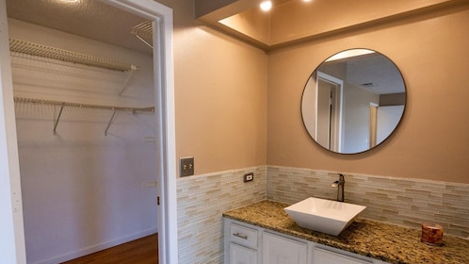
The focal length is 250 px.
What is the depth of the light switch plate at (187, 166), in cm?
174.8
